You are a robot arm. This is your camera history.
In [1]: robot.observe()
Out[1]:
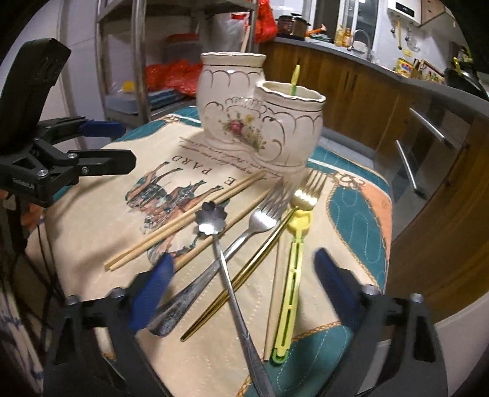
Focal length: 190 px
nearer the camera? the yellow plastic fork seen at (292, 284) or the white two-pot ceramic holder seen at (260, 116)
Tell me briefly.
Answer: That's the yellow plastic fork.
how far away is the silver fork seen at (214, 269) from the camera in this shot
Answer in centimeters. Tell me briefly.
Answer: Maybe 13.7cm.
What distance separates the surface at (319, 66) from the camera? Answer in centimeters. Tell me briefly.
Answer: Somewhere near 110.0cm.
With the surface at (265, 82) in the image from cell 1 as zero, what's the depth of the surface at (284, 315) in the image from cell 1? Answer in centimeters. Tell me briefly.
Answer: -8.2cm.
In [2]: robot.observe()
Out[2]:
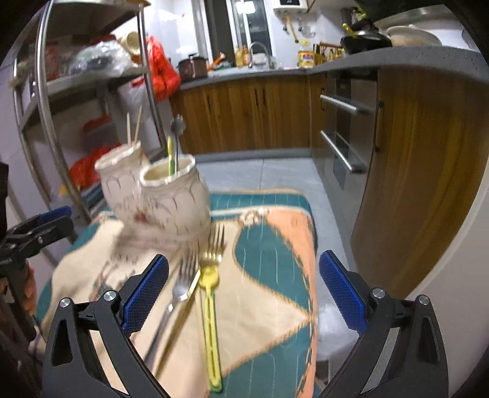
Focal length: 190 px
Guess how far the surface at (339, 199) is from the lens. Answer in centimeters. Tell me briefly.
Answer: Around 83.7cm.
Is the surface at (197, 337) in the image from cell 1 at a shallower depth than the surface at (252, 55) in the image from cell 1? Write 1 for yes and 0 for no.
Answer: 1
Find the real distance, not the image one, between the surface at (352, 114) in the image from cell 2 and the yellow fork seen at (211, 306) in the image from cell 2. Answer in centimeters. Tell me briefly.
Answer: It comes to 73.5cm.
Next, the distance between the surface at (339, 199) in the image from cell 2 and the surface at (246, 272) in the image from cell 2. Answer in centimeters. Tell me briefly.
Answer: About 78.9cm, straight-line.
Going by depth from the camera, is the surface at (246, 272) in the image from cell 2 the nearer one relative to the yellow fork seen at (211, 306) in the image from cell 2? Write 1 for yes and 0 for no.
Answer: 0
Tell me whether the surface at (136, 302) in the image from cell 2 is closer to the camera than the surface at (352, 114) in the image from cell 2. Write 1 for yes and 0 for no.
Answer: 1
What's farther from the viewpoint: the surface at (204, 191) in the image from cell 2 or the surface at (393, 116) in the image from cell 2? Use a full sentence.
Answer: That would be the surface at (393, 116) in the image from cell 2.
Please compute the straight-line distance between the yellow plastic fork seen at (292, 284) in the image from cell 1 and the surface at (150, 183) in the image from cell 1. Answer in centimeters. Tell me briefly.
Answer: Best guess: 17.9cm.
